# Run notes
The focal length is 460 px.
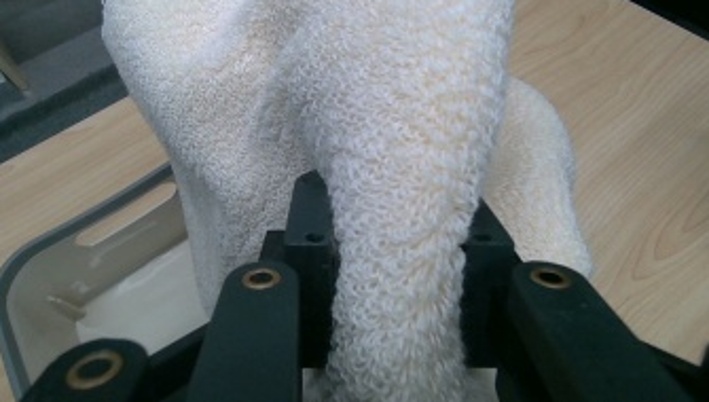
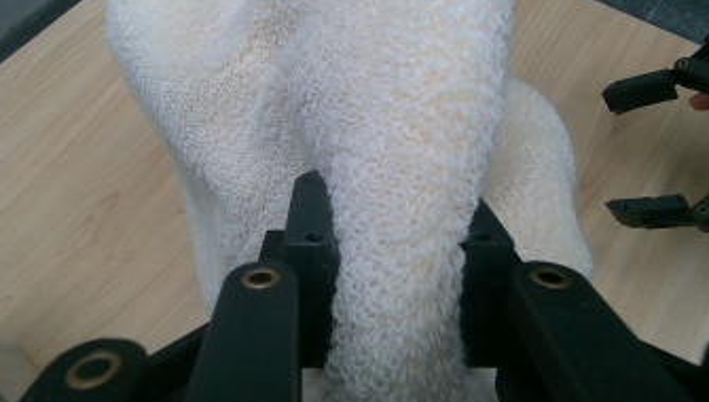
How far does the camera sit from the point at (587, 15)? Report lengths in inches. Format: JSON {"value_in": 16.2}
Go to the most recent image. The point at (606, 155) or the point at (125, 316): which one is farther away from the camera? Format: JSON {"value": "point at (606, 155)"}
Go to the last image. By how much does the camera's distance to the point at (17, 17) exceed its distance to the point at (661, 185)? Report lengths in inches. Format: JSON {"value_in": 38.7}
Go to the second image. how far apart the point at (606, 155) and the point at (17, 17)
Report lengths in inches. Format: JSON {"value_in": 65.3}
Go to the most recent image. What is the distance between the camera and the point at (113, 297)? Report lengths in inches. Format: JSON {"value_in": 12.1}
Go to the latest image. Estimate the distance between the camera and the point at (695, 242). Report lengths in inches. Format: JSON {"value_in": 12.8}
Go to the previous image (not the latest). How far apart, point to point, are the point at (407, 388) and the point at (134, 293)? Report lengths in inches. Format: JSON {"value_in": 14.1}
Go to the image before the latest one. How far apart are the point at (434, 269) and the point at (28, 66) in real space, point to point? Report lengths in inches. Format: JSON {"value_in": 68.7}
